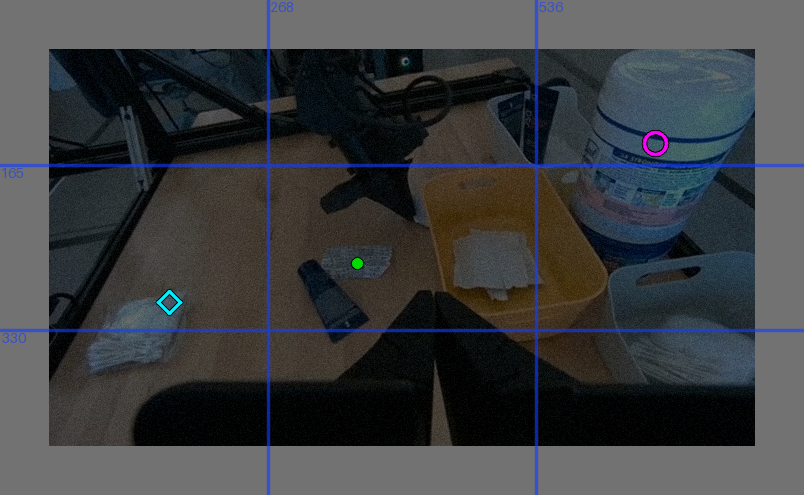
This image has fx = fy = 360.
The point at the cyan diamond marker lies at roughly 16.9 in from the camera.
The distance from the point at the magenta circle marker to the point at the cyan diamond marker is 20.3 in.
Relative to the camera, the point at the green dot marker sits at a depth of 18.2 in.
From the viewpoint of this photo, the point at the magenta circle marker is 10.9 in away.
